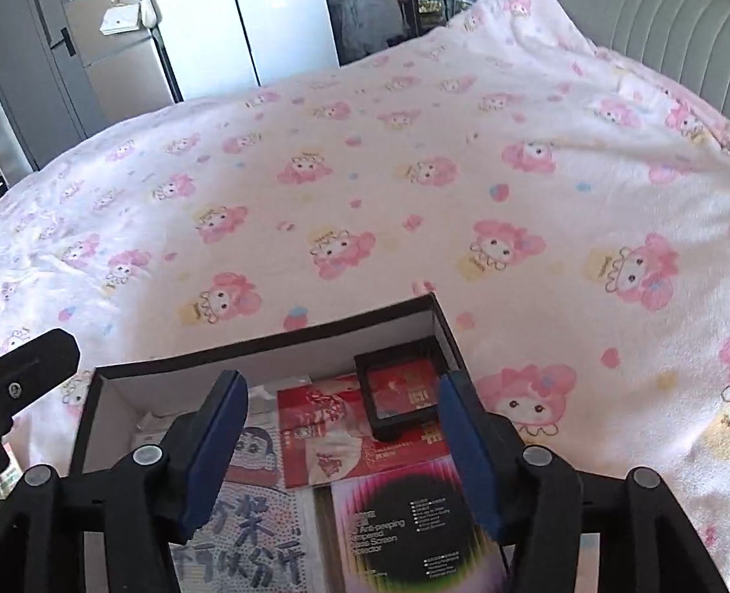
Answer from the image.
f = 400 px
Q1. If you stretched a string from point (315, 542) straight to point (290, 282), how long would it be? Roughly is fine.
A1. 12 inches.

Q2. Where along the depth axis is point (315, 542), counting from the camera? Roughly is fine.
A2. 9 inches.

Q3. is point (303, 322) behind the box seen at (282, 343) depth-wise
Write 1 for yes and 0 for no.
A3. 1

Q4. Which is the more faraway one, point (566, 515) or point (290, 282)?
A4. Point (290, 282).

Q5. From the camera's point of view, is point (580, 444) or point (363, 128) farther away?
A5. Point (363, 128).

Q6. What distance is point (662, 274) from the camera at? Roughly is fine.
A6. 11 inches.

